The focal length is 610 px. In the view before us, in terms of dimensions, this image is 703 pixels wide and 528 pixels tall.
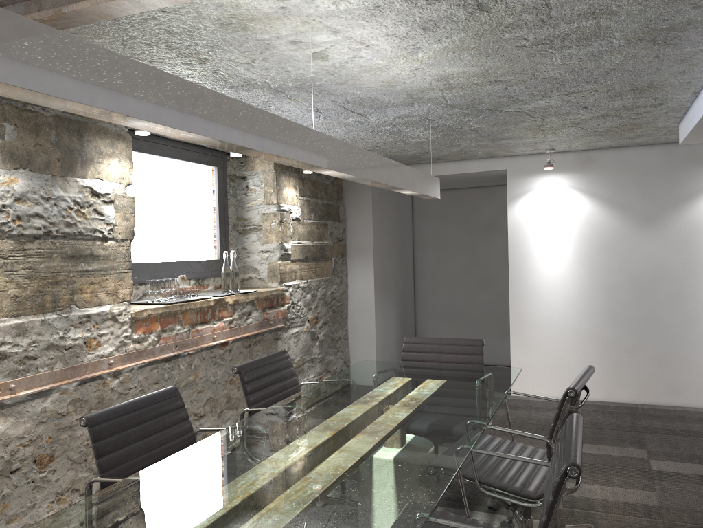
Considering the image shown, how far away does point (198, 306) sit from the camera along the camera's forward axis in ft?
12.4

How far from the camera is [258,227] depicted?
4884 millimetres

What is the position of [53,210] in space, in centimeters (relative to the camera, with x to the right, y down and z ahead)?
(-138, -25, 281)

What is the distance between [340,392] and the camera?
2.78m

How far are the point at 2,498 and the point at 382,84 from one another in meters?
2.48

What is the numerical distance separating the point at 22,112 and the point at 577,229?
14.0 feet

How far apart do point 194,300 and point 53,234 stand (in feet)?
3.65

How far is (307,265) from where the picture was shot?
5.26 metres

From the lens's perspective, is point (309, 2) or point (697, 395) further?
point (697, 395)

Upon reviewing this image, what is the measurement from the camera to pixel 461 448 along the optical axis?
197cm

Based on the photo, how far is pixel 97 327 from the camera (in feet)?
10.0

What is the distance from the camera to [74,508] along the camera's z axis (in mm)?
1589

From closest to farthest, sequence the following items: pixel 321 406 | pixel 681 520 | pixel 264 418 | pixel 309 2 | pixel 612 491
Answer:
1. pixel 309 2
2. pixel 264 418
3. pixel 321 406
4. pixel 681 520
5. pixel 612 491

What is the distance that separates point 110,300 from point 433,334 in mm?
4626

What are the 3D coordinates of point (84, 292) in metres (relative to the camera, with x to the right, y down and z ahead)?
(-1.31, 0.14, 2.98)

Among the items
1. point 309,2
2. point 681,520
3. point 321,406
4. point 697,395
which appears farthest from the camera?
point 697,395

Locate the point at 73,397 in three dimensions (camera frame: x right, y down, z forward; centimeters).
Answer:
(-132, 63, 290)

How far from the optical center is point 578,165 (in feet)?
17.1

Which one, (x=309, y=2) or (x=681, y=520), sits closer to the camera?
(x=309, y=2)

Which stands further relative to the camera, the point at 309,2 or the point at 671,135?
the point at 671,135

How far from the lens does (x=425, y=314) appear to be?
7.18 metres

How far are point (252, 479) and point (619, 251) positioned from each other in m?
4.28

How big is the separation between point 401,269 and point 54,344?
14.5 ft
